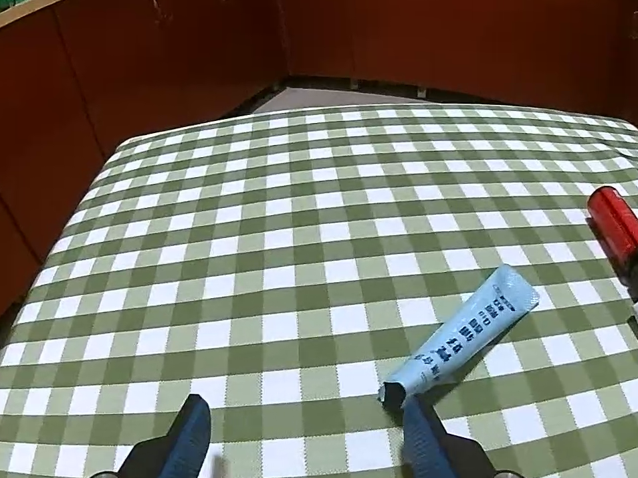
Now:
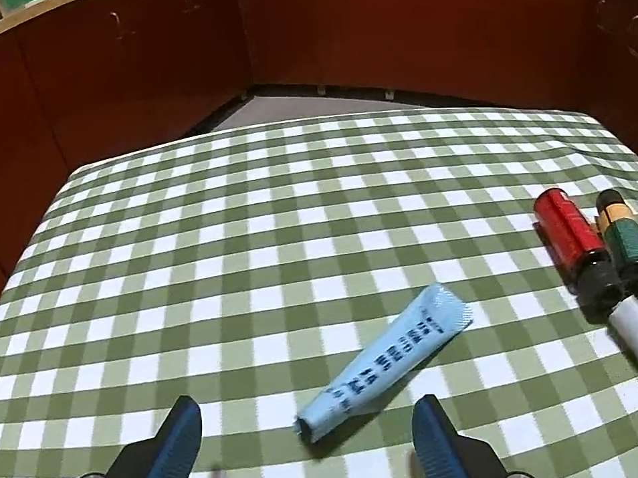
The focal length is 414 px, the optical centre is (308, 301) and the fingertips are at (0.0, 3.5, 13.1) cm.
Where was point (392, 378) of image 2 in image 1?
[474, 349]
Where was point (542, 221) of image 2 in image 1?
[595, 216]
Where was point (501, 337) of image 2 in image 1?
[564, 319]
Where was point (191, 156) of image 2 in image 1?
[249, 132]
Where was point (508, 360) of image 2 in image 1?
[572, 341]
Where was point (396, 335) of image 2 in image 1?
[476, 309]
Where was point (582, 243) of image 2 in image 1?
[635, 238]
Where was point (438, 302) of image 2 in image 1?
[509, 282]
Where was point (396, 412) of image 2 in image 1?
[471, 383]
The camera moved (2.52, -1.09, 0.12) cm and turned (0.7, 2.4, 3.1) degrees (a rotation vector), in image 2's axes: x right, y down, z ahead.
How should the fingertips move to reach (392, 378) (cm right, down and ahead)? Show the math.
Match in image 1: (474, 349)
Lens distortion: too large to triangulate
Depth ≈ 14.1 cm
Right of the camera = (x - centre x) × depth / focal length = (392 - 308) × 14.1 / 414 = 2.9 cm
Down from the camera = (y - centre y) × depth / focal length = (378 - 301) × 14.1 / 414 = 2.6 cm
Offset = (right, down, depth) - fingertips = (2.9, 2.6, 14.1) - (0.0, 3.5, 13.1) = (2.9, -0.9, 1.0) cm
Between the fingers? maybe
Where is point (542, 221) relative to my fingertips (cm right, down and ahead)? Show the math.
Match in image 1: (595, 216)
Lens distortion: too large to triangulate
Depth ≈ 19.3 cm
Right of the camera ≈ 12.5 cm
Down from the camera ≈ -4.3 cm
Offset = (right, down, depth) - fingertips = (12.5, -4.3, 19.3) - (0.0, 3.5, 13.1) = (12.5, -7.8, 6.2) cm
Between the fingers? no
